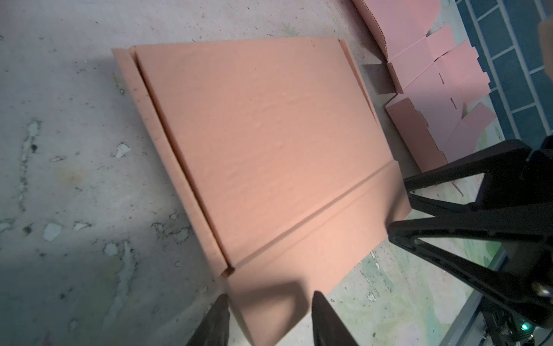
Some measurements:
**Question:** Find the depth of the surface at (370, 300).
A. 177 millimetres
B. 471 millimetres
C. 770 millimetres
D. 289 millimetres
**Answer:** A

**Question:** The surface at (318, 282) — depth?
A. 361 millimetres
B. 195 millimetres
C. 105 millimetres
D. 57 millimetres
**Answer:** C

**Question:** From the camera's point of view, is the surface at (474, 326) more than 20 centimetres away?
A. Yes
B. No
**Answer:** A

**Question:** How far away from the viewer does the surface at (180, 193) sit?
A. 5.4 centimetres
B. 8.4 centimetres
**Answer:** B

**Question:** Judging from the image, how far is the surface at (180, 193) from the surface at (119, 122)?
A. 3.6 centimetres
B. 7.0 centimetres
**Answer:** B

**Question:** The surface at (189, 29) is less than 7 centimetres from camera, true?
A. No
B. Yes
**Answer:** A

